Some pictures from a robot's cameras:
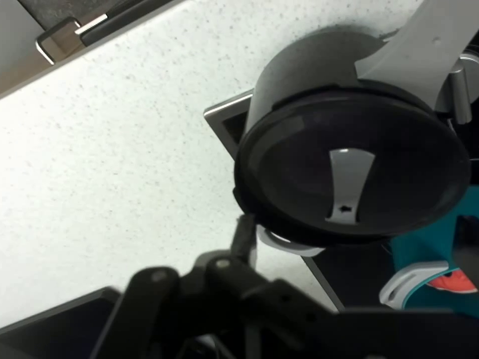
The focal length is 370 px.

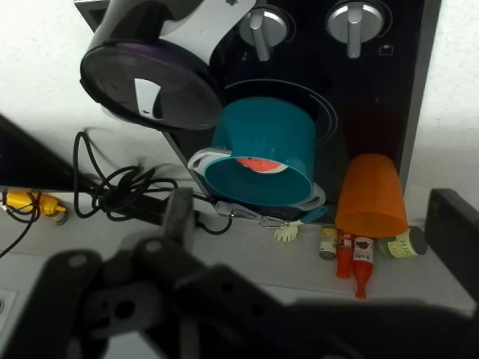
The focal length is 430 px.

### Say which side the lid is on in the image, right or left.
Left.

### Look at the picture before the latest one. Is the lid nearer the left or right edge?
Right.

